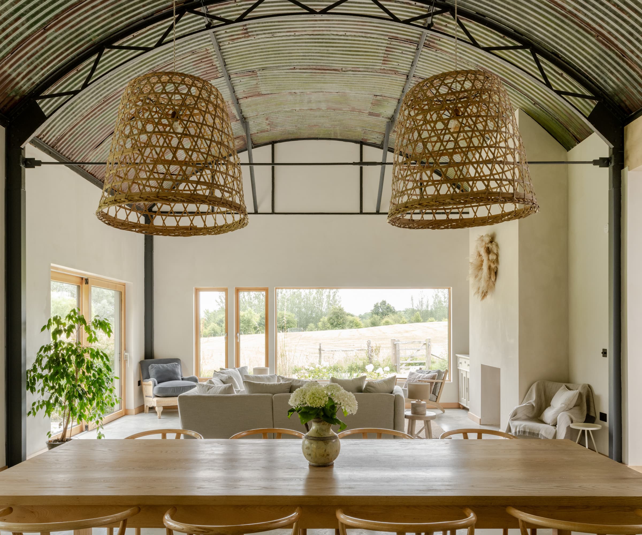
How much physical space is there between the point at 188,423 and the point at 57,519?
3397 millimetres

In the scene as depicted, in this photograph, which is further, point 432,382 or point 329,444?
point 432,382

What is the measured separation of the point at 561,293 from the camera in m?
6.76

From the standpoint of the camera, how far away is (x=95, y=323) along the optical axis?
19.4 ft

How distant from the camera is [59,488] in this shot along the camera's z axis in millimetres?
2426

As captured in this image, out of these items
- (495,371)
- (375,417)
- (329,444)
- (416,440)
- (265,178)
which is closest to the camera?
(329,444)

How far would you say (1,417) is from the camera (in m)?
5.08

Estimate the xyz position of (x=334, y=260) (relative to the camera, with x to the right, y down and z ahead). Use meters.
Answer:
(0.25, -0.13, 10.00)

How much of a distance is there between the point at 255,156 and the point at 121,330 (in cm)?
387

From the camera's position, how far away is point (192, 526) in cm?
198

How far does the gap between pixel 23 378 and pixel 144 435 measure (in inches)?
85.6

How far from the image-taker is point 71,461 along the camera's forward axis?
114 inches

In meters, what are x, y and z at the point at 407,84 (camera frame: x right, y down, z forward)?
(1.14, -2.43, 7.32)

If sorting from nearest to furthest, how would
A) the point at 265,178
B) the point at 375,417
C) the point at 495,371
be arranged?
the point at 375,417 → the point at 495,371 → the point at 265,178

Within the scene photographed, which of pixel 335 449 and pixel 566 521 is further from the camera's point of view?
pixel 335 449

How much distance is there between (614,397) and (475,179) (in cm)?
408

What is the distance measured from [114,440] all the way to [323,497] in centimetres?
173

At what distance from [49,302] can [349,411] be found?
186 inches

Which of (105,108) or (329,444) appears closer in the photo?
(329,444)

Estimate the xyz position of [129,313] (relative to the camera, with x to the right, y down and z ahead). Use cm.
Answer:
(-321, 77, 923)

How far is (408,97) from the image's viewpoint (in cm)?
274

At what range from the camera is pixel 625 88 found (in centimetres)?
516

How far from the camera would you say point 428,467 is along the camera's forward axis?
2754mm
